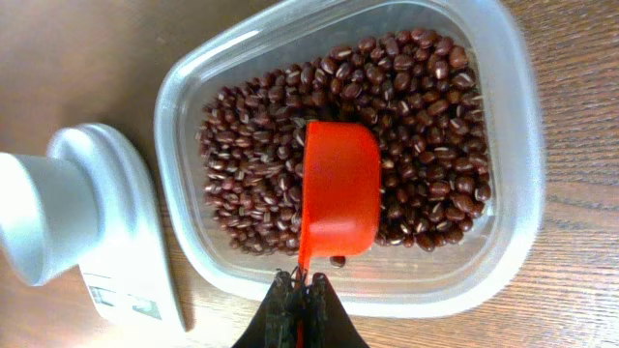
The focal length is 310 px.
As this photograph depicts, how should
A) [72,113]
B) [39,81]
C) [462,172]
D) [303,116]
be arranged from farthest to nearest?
1. [39,81]
2. [72,113]
3. [303,116]
4. [462,172]

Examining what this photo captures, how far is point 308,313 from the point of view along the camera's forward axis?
0.075 meters

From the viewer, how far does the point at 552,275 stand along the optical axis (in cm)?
14.4

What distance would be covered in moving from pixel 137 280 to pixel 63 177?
11.7 centimetres

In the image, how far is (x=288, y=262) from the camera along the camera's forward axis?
0.527 ft

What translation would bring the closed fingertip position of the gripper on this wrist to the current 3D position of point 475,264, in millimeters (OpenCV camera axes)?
(52, -7, 0)

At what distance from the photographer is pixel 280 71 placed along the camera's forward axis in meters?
0.150

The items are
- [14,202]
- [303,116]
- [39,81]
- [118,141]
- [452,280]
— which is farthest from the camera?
[39,81]

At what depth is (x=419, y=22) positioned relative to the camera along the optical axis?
111mm

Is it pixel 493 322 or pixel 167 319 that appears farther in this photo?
pixel 167 319

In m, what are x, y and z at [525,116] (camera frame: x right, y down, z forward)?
(0.057, -0.015, 0.081)

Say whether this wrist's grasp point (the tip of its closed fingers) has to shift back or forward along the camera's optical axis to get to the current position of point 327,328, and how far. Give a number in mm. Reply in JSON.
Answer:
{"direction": "back", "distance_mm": 34}

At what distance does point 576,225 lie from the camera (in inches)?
5.37

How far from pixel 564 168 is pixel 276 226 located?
0.436 ft

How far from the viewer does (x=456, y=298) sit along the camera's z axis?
9.7 cm

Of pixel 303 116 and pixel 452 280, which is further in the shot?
pixel 303 116

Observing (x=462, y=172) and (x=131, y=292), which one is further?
(x=131, y=292)

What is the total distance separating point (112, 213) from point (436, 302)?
28.2cm

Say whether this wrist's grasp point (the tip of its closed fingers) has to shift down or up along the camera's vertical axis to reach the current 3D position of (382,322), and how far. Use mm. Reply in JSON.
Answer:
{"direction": "down", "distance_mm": 58}

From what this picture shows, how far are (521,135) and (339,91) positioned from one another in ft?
0.239

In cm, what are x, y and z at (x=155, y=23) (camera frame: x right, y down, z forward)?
(-13.0, -12.9, 26.8)

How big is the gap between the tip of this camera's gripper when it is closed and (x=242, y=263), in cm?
7.6

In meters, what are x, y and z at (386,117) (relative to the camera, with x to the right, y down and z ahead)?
(0.033, -0.023, 0.130)

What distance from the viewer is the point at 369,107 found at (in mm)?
131

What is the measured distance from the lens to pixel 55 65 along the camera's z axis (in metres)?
0.378

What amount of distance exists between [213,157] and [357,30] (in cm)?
9.8

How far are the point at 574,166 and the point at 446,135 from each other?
0.063m
